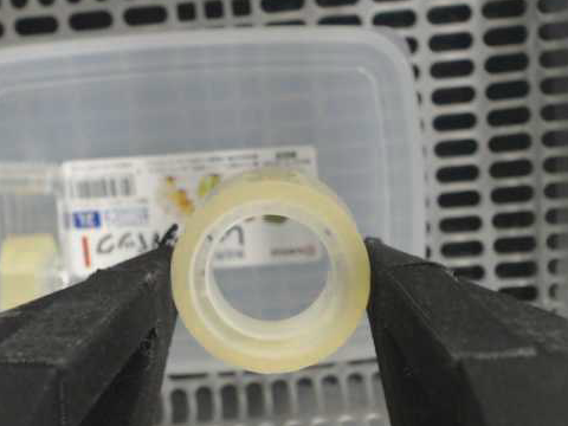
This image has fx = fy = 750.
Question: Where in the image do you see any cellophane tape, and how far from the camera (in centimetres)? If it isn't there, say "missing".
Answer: column 270, row 270, 34 cm

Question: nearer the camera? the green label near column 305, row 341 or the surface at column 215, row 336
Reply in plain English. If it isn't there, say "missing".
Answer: missing

